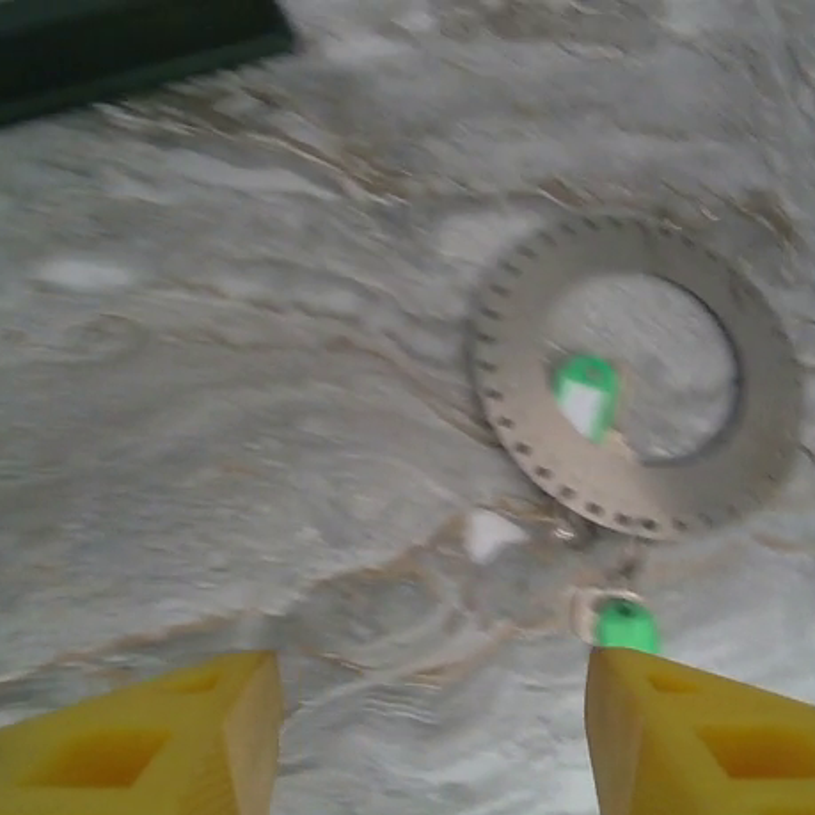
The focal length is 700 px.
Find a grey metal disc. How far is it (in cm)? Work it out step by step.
Pixel: (673, 498)
Opposite edges: (511, 250), (762, 501)
Apparent span = sqrt((762 - 511)^2 + (501 - 250)^2) = 355 px
Real span: about 14.3 cm
Depth = focal length * real span / apparent span = 700 * 14.3 / 355 = 28.2 cm
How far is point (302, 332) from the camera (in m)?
0.266
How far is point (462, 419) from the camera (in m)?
0.266
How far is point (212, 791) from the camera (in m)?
0.068
